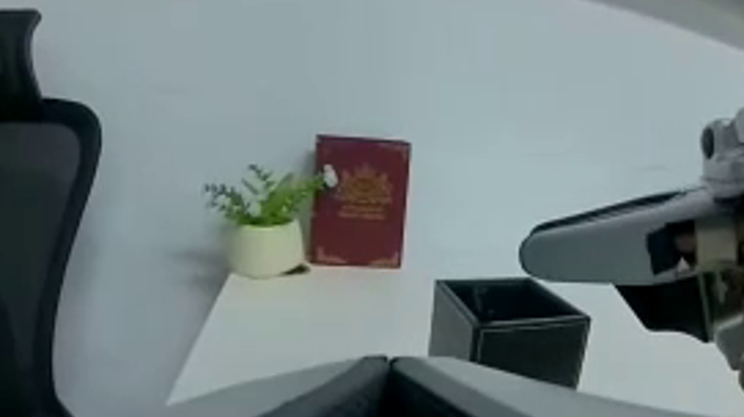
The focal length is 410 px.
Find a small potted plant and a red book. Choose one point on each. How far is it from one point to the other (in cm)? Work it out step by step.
Small potted plant: pixel (264, 207), depth ≈ 63.0 cm
Red book: pixel (363, 209), depth ≈ 68.7 cm
Difference across the image ≈ 15.2 cm
Depth difference = 68.7 − 63.0 = 5.7 cm
Total distance = √(difference across the image² + depth difference²) = √(15.2² + 5.7²) = 16.2 cm
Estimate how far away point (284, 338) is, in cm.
42.3
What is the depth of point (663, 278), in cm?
17.3
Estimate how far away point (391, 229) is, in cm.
69.5
